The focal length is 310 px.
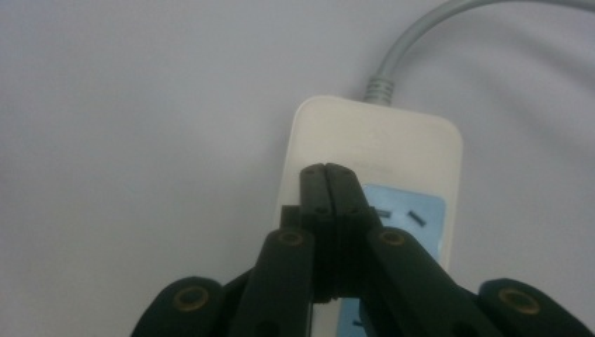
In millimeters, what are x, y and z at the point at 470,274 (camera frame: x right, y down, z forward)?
(85, 52, 149)

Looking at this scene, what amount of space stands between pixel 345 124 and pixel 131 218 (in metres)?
0.113

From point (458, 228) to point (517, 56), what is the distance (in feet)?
0.321

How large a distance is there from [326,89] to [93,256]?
5.59 inches

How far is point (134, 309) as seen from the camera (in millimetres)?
145

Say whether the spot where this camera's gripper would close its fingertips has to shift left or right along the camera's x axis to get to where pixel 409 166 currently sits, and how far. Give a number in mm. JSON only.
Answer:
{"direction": "right", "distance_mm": 37}

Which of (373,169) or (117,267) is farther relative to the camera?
(117,267)

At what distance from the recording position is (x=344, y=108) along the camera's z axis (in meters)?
0.127

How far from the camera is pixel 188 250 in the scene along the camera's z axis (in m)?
0.148

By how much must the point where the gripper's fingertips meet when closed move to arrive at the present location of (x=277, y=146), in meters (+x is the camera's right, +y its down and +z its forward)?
(-0.019, -0.017, 0.042)

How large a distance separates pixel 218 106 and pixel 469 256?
0.147 metres

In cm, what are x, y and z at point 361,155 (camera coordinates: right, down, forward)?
(2.6, -0.5, 12.5)

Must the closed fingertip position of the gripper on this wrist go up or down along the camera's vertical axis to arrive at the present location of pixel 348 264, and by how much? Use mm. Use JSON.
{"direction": "down", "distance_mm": 18}

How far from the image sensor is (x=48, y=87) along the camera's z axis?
0.513 feet

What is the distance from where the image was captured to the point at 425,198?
0.122m

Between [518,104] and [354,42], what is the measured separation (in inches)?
3.63

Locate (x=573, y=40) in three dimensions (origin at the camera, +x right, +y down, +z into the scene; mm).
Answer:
(149, -69, 164)

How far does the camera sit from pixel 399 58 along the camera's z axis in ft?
0.471

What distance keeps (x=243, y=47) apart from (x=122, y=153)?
0.270ft

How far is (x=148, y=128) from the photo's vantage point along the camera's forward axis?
15.5 centimetres

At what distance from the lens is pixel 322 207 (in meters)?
0.080

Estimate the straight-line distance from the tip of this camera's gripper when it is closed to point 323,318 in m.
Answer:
0.050

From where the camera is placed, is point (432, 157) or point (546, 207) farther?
point (546, 207)

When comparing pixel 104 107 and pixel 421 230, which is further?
pixel 104 107

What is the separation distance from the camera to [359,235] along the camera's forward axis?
7.7 centimetres
